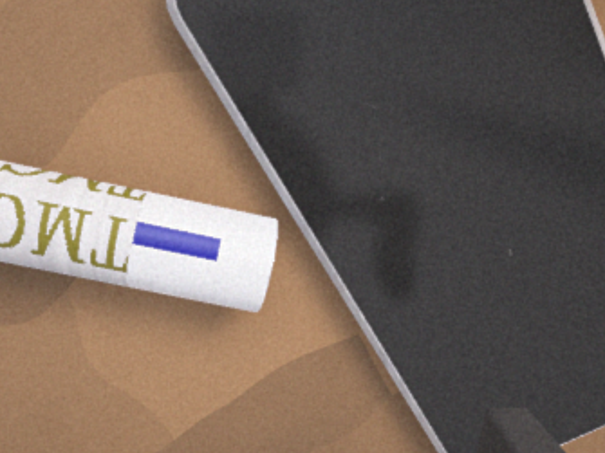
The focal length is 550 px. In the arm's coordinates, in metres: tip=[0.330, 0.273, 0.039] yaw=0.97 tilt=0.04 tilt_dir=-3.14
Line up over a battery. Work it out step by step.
Battery: pixel (96, 230)
Spot straight below the gripper: (243, 319)
Error right in the image: about -0.028 m
Error up in the image: about 0.029 m
Image right, in the arm's axes = (cos(yaw), sin(yaw)) = (cos(0.97), sin(0.97)) = (0.565, 0.825)
Image up, in the arm's axes = (-sin(yaw), cos(yaw)) = (-0.825, 0.565)
Move = error right * image right + error up * image up = -0.028 * (0.565, 0.825) + 0.029 * (-0.825, 0.565) = (-0.040, -0.007) m
Target = tip + move = (0.330, 0.273) + (-0.040, -0.007) = (0.290, 0.266) m
Distance to move = sqrt((-0.040)^2 + (-0.007)^2) = 0.041 m
Lined up before moving (within 0.02 m)? 0.041 >= 0.02, so no
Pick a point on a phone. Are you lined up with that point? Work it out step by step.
Phone: pixel (448, 118)
Spot straight below the gripper: (243, 319)
Error right in the image: about 0.042 m
Error up in the image: about 0.050 m
Image right, in the arm's axes = (cos(yaw), sin(yaw)) = (cos(0.97), sin(0.97)) = (0.565, 0.825)
Image up, in the arm's axes = (-sin(yaw), cos(yaw)) = (-0.825, 0.565)
Move = error right * image right + error up * image up = 0.042 * (0.565, 0.825) + 0.050 * (-0.825, 0.565) = (-0.018, 0.063) m
Target = tip + move = (0.330, 0.273) + (-0.018, 0.063) = (0.312, 0.336) m
Distance to move = sqrt((-0.018)^2 + 0.063^2) = 0.066 m
Lined up (within 0.02 m)? 0.066 >= 0.02, so no
